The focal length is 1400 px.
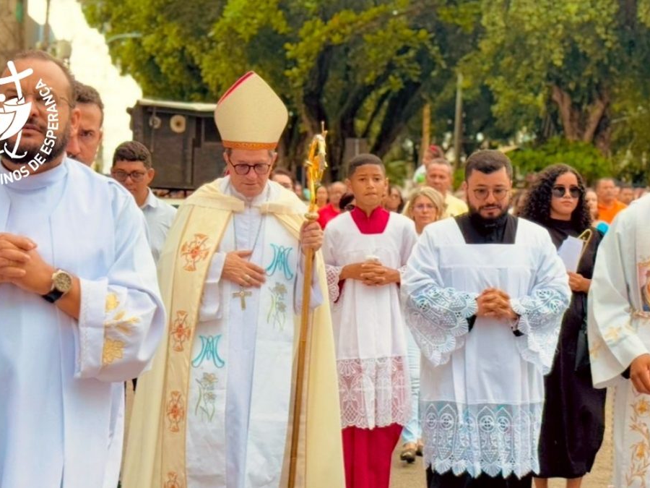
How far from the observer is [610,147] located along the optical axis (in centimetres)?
4316

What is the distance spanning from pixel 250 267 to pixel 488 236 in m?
1.19

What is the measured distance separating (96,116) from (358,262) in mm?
2555

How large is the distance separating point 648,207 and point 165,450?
2697 mm

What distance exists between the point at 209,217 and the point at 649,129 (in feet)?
118

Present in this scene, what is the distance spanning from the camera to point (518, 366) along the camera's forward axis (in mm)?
6859

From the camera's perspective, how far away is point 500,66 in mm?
30859

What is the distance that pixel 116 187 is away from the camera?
469cm

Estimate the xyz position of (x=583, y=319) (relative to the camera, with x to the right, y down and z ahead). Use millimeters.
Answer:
(1552, 450, 8414)

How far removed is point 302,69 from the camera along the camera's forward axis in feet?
111

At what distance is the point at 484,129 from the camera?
54.0 metres

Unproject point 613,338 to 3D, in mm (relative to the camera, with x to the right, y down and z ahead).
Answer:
(1424, 467, 6926)

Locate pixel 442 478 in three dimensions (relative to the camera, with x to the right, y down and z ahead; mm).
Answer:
(582, 1160, 6957)

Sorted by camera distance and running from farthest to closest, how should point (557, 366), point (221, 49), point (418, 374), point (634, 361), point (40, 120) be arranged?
point (221, 49) > point (418, 374) > point (557, 366) > point (634, 361) > point (40, 120)

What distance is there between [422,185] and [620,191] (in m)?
11.6

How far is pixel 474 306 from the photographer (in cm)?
675

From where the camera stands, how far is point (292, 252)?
7.09m

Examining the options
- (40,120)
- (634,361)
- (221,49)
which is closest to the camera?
(40,120)

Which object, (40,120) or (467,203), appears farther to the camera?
(467,203)

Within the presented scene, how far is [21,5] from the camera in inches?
898

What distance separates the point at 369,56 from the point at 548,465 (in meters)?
27.1

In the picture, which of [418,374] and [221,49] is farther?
[221,49]
